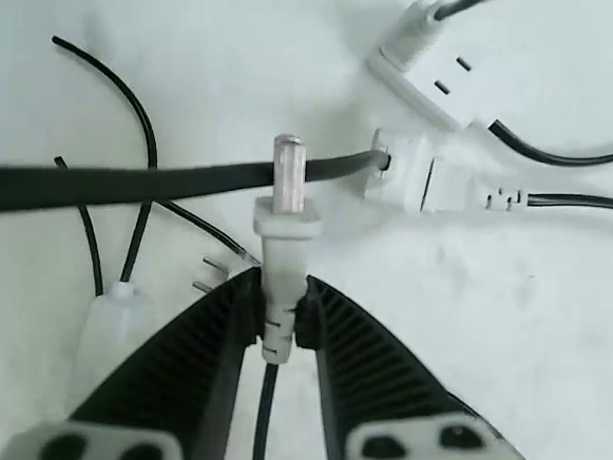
### Going by depth from the camera, is the white two-prong plug seen at (283, 253) the nearer one relative to the free white socket seen at (438, 66)?
yep

### Going by depth from the camera, is pixel (2, 404) the nearer one relative to pixel (120, 59)?
nope

### please estimate depth for pixel (163, 303)
(Unit: metres)
about 0.226 m

